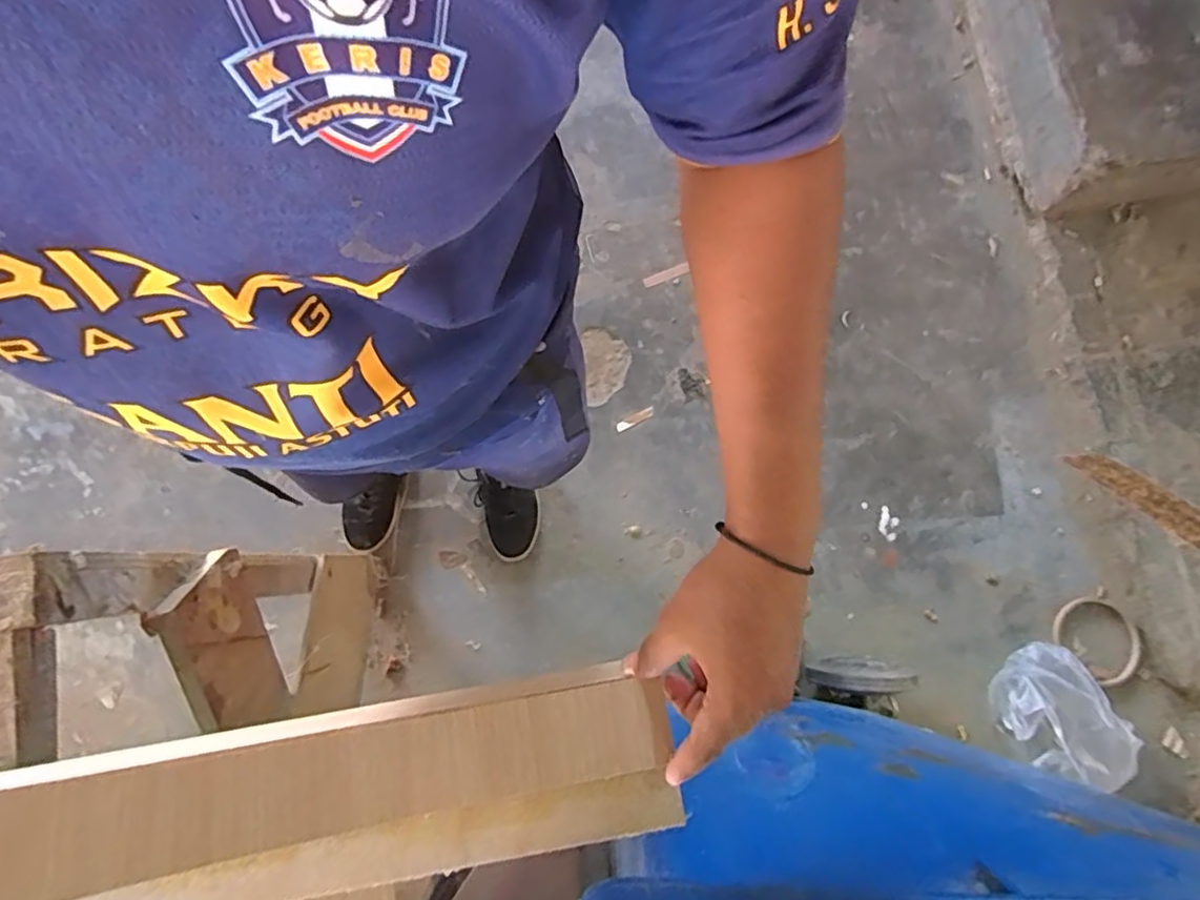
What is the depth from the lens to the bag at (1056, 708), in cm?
117.1
